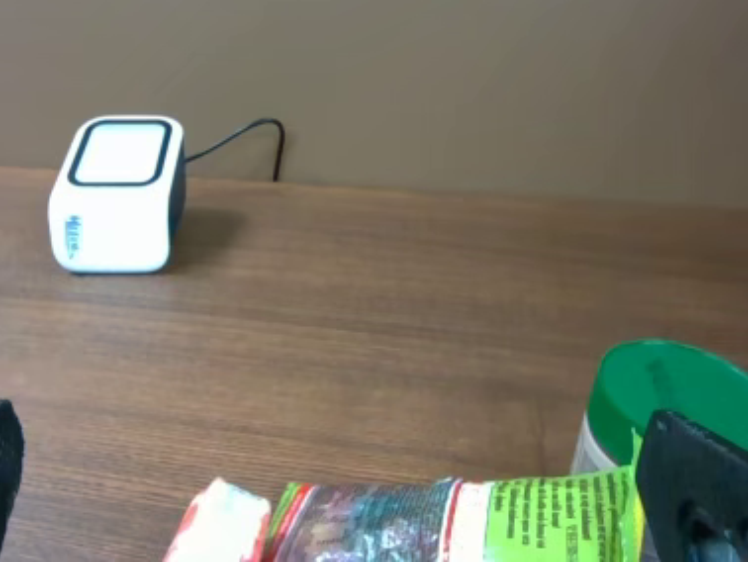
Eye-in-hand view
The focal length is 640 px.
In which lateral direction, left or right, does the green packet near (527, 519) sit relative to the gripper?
Right

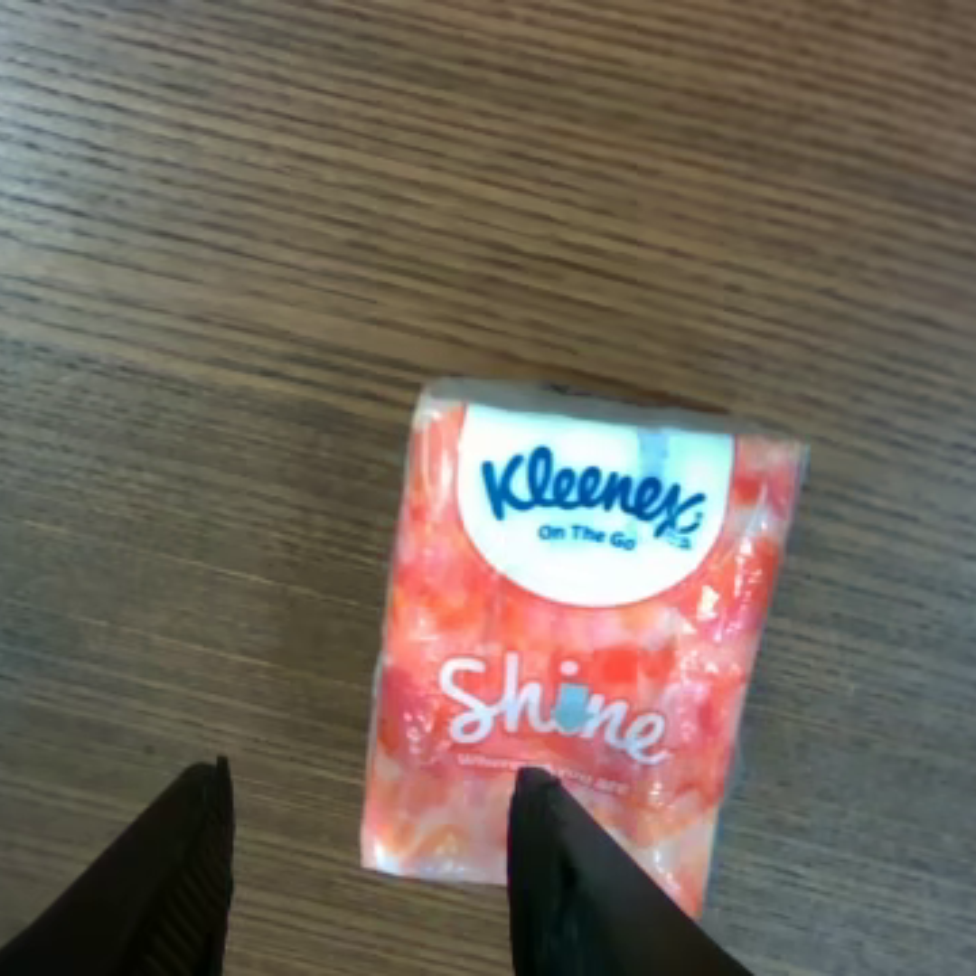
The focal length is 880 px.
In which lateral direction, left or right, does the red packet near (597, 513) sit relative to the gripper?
Right

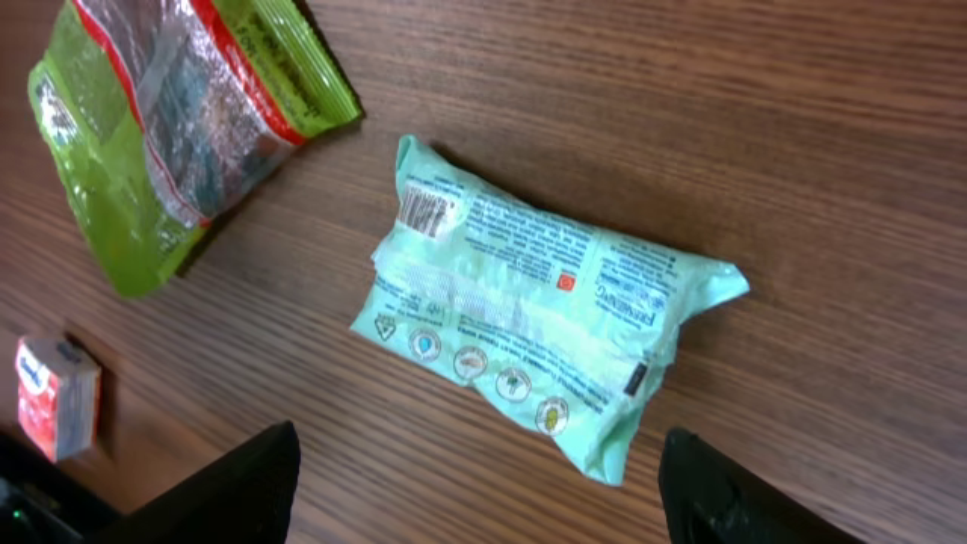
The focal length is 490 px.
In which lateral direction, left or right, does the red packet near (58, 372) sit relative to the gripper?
Left

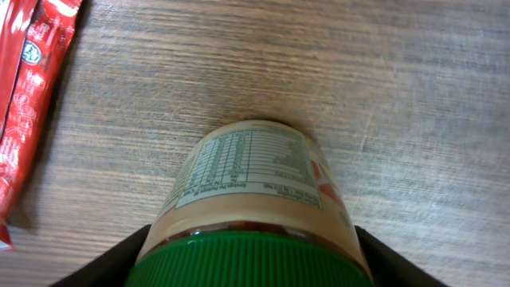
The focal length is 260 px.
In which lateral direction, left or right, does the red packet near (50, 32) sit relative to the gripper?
Left

